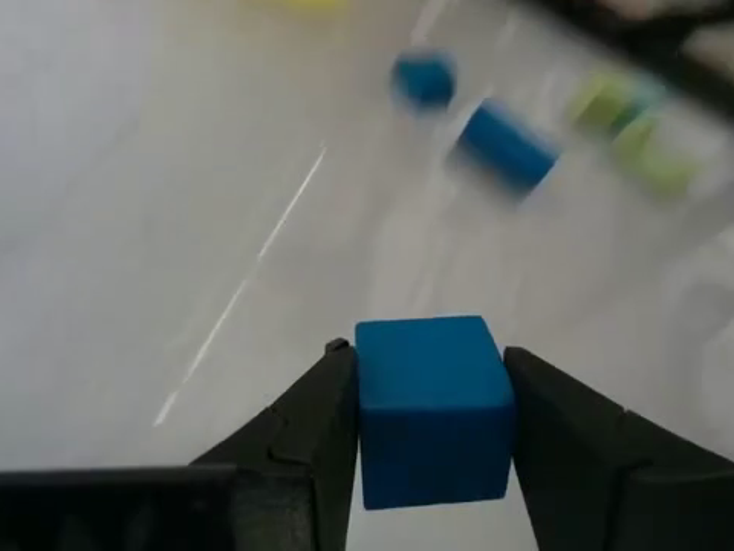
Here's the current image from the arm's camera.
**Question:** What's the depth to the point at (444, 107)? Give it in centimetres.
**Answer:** 34.6 cm.

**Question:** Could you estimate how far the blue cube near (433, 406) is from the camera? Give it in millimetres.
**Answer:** 86 mm.

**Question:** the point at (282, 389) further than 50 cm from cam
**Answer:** No.

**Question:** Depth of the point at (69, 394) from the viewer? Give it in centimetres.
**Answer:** 18.9 cm.

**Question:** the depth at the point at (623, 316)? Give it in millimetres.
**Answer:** 298 mm.

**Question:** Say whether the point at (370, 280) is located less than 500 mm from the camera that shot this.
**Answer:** Yes.

